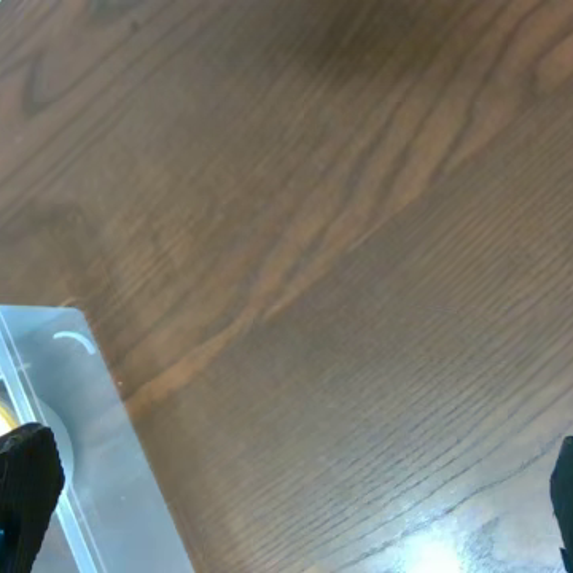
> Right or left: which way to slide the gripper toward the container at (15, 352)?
left
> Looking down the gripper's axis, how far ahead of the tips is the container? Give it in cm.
18.9
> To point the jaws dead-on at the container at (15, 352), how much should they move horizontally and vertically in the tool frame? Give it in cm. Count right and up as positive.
-17.1, -9.3
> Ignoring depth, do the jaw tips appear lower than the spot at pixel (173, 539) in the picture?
no
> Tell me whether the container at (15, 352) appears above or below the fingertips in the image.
above
